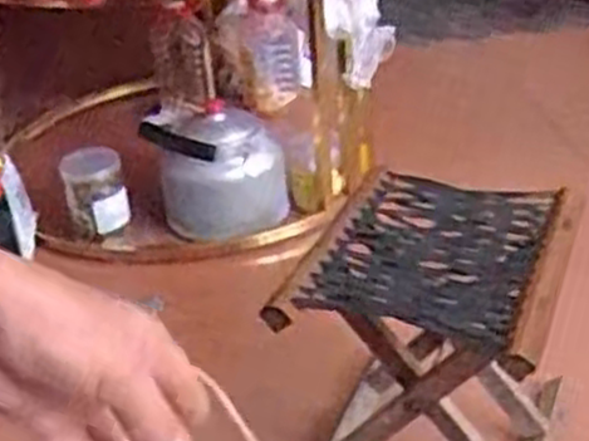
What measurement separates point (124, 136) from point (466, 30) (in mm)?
864

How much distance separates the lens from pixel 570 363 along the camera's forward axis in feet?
4.248

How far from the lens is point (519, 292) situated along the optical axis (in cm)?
90.4

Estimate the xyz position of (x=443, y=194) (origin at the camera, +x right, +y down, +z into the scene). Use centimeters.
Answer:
(17.0, -3.0, 107.1)

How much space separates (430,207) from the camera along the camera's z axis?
1062mm

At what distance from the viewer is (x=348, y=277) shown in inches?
37.87

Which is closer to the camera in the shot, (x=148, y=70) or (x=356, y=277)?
(x=356, y=277)

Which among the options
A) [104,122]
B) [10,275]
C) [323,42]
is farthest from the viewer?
[104,122]

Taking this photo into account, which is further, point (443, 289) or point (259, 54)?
point (259, 54)

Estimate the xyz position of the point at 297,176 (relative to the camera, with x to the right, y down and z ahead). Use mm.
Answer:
(5, -73, 1573)

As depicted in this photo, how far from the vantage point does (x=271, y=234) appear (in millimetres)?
1547

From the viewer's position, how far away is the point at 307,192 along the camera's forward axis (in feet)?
5.198

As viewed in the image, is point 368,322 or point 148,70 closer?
point 368,322

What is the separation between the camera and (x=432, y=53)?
6.939ft

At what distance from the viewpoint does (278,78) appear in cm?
204.7

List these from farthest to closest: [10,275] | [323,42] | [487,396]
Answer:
[323,42]
[487,396]
[10,275]

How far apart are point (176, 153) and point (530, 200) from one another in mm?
657

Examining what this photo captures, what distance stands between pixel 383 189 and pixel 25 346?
717mm

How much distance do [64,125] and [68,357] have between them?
1587mm

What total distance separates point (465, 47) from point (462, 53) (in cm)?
2.1

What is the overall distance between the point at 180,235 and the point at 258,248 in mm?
140

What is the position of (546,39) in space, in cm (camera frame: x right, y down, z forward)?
(55.3, -39.6, 205.3)

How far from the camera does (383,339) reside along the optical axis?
989 millimetres
